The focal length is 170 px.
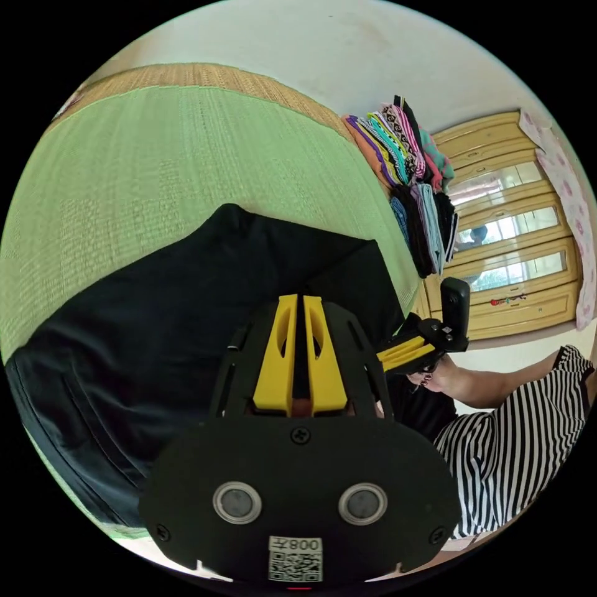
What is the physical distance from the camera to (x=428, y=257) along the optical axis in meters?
0.651

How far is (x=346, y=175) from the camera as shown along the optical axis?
0.429m

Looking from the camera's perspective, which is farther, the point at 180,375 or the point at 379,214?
the point at 379,214

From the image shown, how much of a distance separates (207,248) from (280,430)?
0.175 meters

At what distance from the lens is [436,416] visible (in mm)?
339

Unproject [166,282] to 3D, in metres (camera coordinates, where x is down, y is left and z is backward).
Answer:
(-0.021, 0.128, -0.134)

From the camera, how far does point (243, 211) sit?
0.614 feet

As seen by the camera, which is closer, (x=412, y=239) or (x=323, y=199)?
(x=323, y=199)

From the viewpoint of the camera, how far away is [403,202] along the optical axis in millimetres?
619

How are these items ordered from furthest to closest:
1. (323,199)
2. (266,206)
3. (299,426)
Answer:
(323,199) → (266,206) → (299,426)

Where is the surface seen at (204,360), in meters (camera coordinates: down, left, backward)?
(0.054, 0.094, -0.148)

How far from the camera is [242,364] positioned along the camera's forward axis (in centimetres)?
7.5

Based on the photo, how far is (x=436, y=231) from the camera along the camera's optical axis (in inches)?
23.46

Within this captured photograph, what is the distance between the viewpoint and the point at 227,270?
172mm

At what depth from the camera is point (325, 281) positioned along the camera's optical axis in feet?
0.906

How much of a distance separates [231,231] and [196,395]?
0.573ft

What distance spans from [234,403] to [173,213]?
208 millimetres

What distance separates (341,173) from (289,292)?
0.422 metres

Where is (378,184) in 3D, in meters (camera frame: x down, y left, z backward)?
(-0.527, -0.332, -0.620)

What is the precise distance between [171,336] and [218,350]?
48 millimetres

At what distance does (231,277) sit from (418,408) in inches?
21.31

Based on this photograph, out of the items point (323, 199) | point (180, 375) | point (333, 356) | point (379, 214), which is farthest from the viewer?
point (379, 214)

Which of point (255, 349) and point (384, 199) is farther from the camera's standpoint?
point (384, 199)
